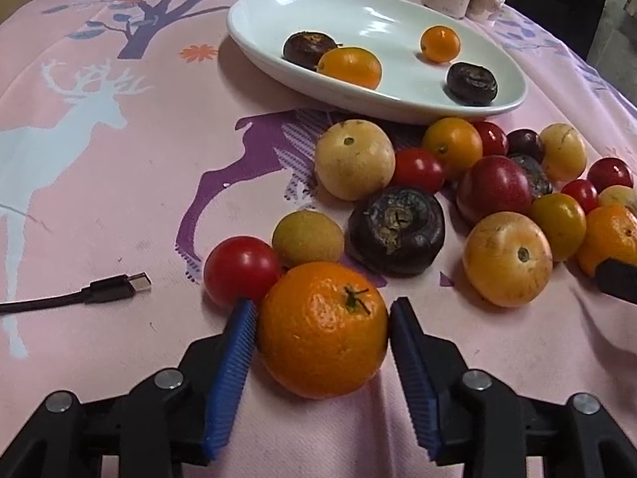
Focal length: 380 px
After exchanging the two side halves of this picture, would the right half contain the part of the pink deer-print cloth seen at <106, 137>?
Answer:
yes
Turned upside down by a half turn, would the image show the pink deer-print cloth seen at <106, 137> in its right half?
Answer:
yes
